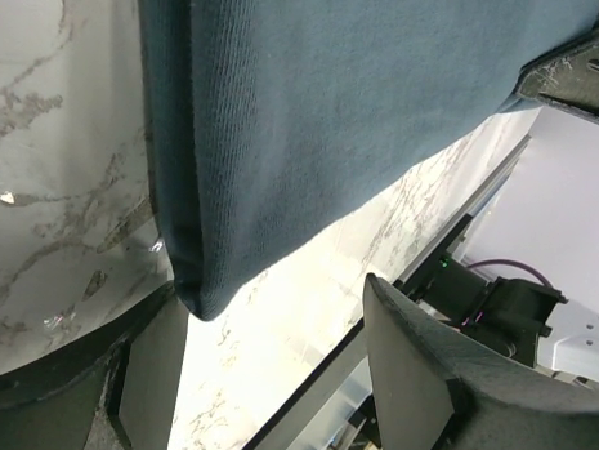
depth at the point at (193, 187) - 112 mm
the point at (527, 393) distance from lens - 67 mm
depth reading for the point at (585, 78) - 245 mm
the point at (579, 152) distance from viewpoint - 738 mm
the point at (522, 391) distance to camera - 69 mm
